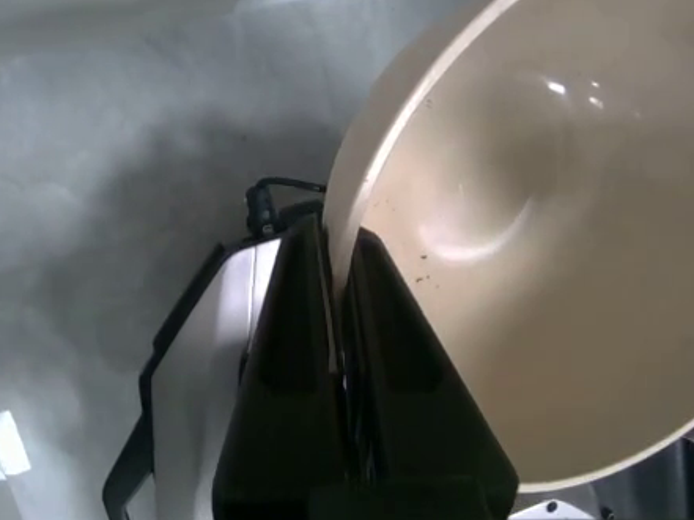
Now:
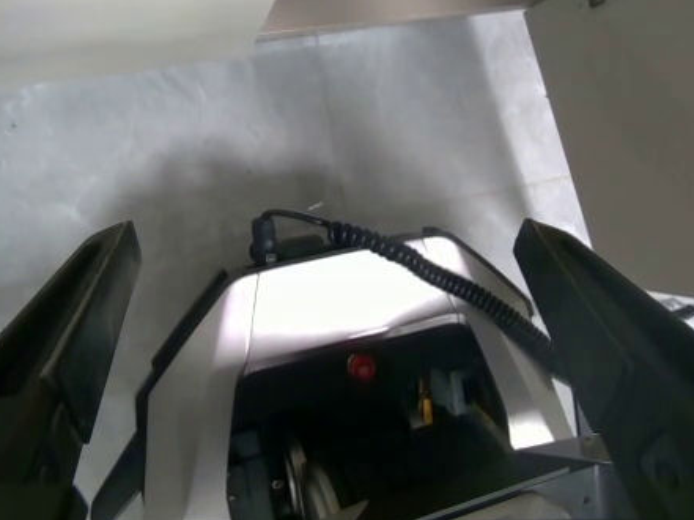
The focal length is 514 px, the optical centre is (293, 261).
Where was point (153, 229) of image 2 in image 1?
[147, 204]
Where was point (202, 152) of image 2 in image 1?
[193, 119]
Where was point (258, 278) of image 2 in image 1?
[256, 251]
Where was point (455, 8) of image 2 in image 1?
out of view
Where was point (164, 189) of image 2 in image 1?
[156, 162]
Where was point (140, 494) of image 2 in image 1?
[151, 474]
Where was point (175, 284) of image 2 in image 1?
[175, 259]
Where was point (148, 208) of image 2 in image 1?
[141, 183]
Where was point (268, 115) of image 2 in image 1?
[259, 76]
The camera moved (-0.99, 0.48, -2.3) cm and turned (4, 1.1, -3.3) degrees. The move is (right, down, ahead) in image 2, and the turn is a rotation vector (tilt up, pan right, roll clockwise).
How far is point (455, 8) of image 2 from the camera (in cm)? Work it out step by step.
Same point in image 1: out of view, so can't triangulate
Estimated depth ≈ 60.9 cm
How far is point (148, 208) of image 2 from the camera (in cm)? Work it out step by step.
Same point in image 1: (141, 183)
Lens distortion: small
Corrected for the turn = (141, 183) rotated by (-4, -1.1, 3.3) degrees = (135, 210)
Parallax in x = 135 - 148 = -13 px
Pixels from centre = 135 - 293 = -158 px
Depth = (focal length × move right - pixels from centre × move ahead) / parallax = (514 × (-0.99) - (-158) × (-2.3)) / (-13) = (-508.86 - 363.4) / (-13) = -872.26 / (-13) = 67.1 cm
